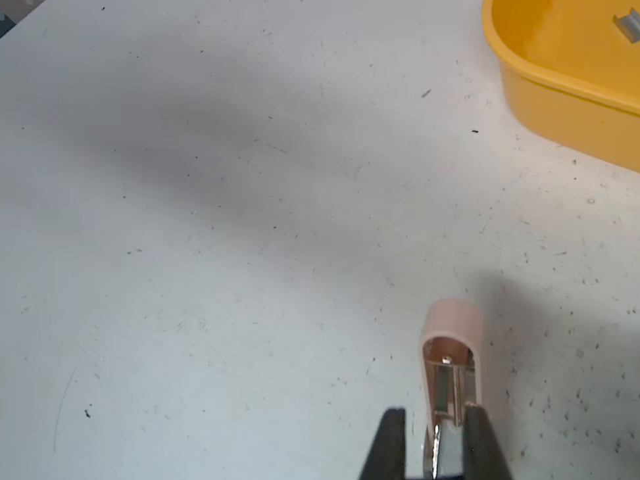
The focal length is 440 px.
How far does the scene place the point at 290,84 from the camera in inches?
12.99

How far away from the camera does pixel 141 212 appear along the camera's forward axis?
0.329 meters

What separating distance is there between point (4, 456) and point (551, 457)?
0.273 metres

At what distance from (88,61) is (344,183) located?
0.285 metres

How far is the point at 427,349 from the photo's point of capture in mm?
157

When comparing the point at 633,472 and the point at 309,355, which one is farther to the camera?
the point at 309,355

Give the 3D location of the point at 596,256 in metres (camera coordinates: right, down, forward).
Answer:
(0.137, 0.010, 0.199)

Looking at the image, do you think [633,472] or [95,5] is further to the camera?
[95,5]

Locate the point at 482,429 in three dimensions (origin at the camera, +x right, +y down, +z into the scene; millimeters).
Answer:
(32, 34, 85)

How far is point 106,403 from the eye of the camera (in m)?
0.279

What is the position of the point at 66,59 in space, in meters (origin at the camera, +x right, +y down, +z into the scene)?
(-0.216, -0.153, 0.444)

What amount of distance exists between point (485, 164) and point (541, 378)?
11.2 cm

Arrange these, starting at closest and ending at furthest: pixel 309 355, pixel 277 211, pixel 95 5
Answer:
pixel 309 355 → pixel 277 211 → pixel 95 5

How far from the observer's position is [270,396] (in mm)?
243

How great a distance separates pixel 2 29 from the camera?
0.562 m

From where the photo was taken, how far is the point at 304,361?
24.3 centimetres

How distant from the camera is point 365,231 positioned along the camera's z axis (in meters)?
0.257

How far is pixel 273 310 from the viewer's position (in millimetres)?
261

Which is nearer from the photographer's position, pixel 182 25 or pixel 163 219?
pixel 163 219

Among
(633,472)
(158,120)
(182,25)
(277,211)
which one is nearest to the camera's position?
(633,472)

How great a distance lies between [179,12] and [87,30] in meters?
0.092

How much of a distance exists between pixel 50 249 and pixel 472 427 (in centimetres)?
32.6

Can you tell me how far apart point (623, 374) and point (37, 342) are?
12.52 inches
